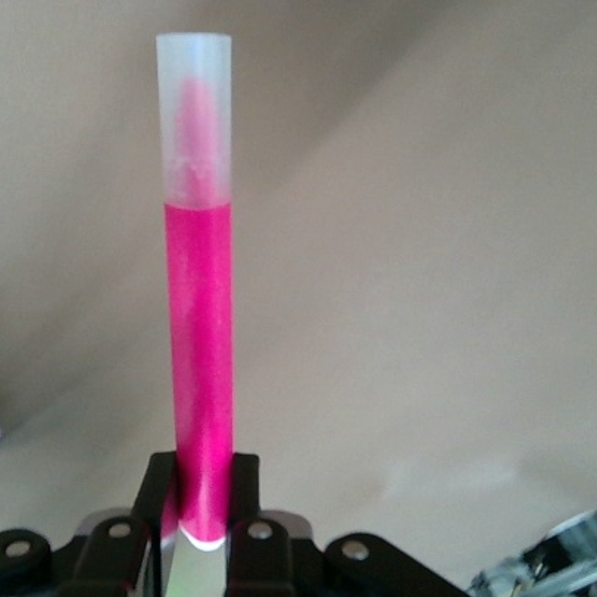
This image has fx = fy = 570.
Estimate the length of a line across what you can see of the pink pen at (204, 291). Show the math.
True span ≈ 1.4 cm
Edges: (170, 292), (231, 291)
Span in pixels = √((231 - 170)² + (292 - 291)²) = 61 px
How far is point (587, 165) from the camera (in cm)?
32.5
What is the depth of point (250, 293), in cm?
34.8
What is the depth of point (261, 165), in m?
0.29
